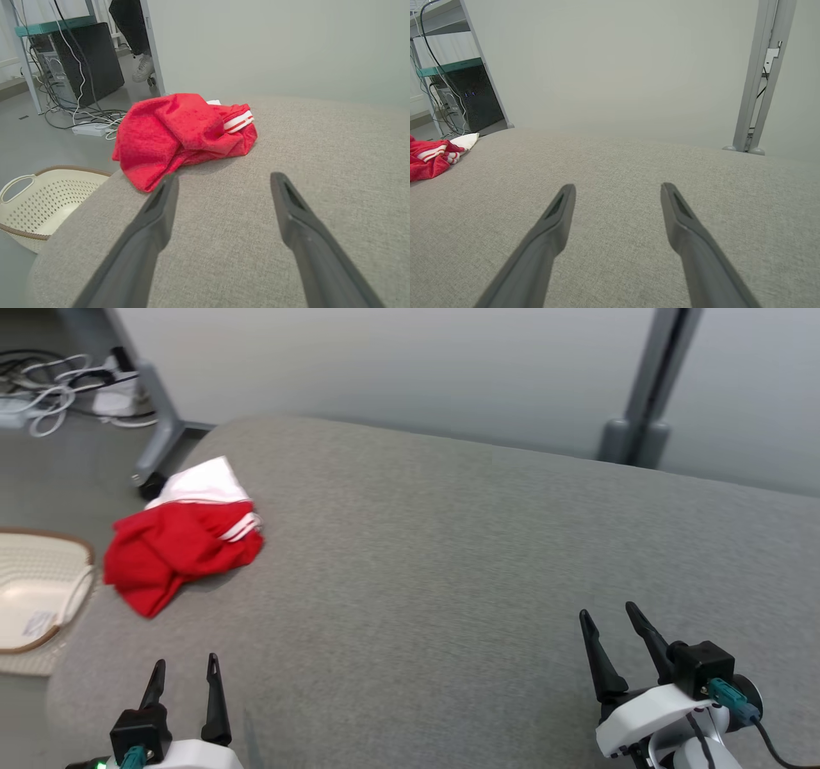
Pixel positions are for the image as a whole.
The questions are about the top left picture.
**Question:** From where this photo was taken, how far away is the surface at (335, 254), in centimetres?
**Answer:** about 6 cm

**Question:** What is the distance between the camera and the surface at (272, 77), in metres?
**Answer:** about 0.73 m

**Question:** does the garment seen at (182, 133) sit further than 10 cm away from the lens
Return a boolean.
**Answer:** true

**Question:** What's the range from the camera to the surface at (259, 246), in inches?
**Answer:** about 8 in

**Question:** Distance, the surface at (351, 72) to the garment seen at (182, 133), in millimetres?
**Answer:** about 609 mm

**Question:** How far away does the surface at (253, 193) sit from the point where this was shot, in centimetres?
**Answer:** about 24 cm

